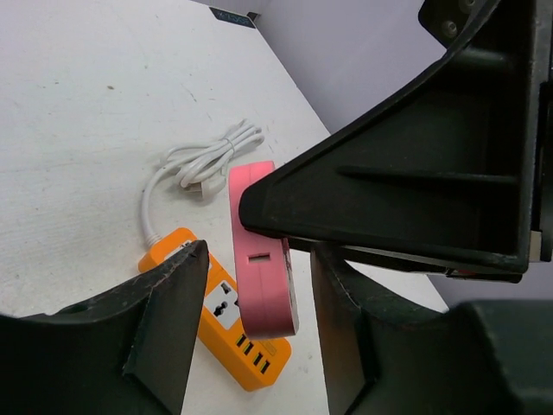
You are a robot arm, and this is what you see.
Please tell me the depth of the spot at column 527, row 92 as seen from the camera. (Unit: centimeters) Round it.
9
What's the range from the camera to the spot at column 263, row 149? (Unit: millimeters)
508
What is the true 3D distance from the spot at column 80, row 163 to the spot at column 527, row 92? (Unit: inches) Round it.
13
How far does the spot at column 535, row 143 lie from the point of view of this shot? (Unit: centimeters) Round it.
9
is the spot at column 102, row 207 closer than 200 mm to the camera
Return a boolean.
false
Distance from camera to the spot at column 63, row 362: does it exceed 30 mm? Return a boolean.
true
